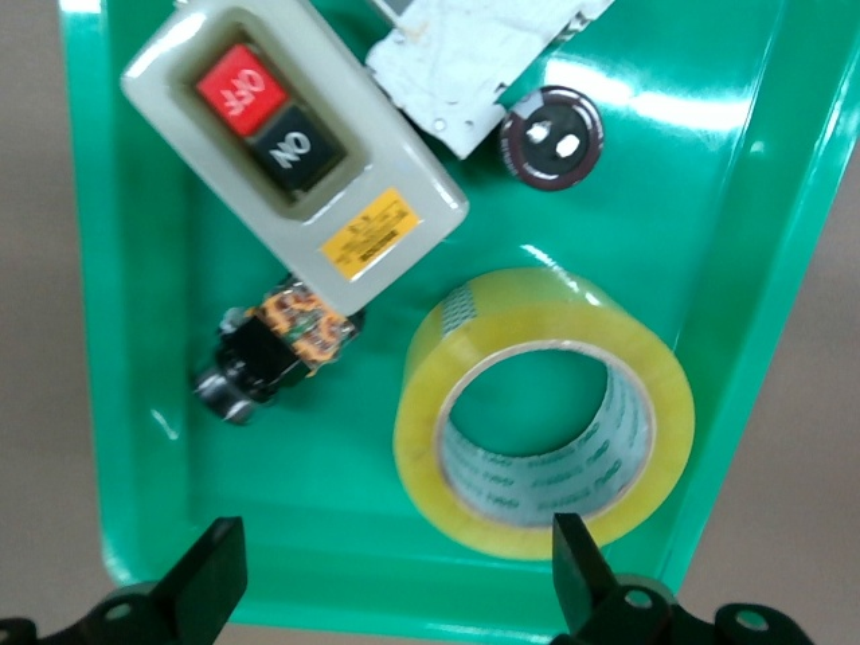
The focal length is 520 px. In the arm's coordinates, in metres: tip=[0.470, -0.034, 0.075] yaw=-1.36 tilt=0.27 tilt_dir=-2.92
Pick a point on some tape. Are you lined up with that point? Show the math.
Tape: pixel (485, 497)
Where the gripper would land: (406, 461)
Gap right in the image: about 0.031 m
Gap up in the image: about -0.027 m
Image right, in the arm's axes = (cos(yaw), sin(yaw)) = (cos(-1.36), sin(-1.36)) = (0.209, -0.978)
Image up, in the arm's axes = (-sin(yaw), cos(yaw)) = (0.978, 0.209)
Move = gap right * image right + gap up * image up = 0.031 * (0.209, -0.978) + (-0.027) * (0.978, 0.209) = (-0.020, -0.036) m
New position = tip + move = (0.470, -0.034) + (-0.020, -0.036) = (0.450, -0.070) m
Distance to move = sqrt((-0.020)^2 + (-0.036)^2) = 0.041 m
Lined up (within 0.02 m)? 0.041 >= 0.02, so no
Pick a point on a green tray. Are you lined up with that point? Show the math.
Green tray: pixel (727, 101)
Where the gripper would land: (406, 461)
Gap right in the image: about 0.126 m
Gap up in the image: about 0.125 m
Image right, in the arm's axes = (cos(yaw), sin(yaw)) = (cos(-1.36), sin(-1.36)) = (0.209, -0.978)
Image up, in the arm's axes = (-sin(yaw), cos(yaw)) = (0.978, 0.209)
Move = gap right * image right + gap up * image up = 0.126 * (0.209, -0.978) + 0.125 * (0.978, 0.209) = (0.149, -0.097) m
New position = tip + move = (0.470, -0.034) + (0.149, -0.097) = (0.619, -0.131) m
Distance to move = sqrt(0.149^2 + (-0.097)^2) = 0.178 m
Lined up (within 0.02 m)? 0.178 >= 0.02, so no
